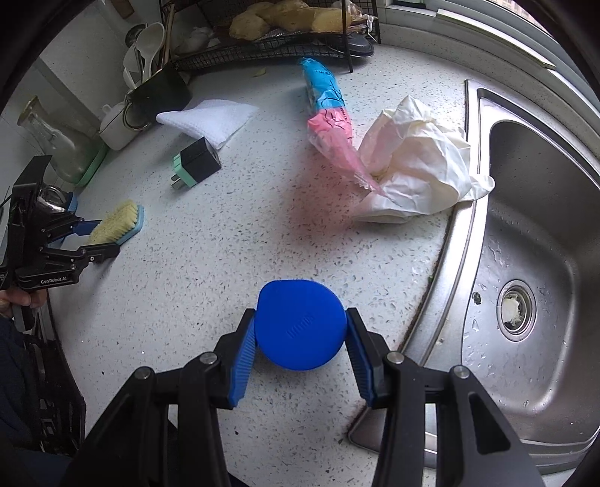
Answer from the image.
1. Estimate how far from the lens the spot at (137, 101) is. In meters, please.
The depth is 0.218 m.
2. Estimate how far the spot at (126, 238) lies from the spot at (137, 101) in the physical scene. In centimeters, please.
approx 22.4 cm
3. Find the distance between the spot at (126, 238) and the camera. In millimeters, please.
The depth is 198 mm.
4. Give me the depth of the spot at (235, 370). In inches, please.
I'd say 2.8 in.
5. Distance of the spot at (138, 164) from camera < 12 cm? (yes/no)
No
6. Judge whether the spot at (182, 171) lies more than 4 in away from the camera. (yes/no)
Yes
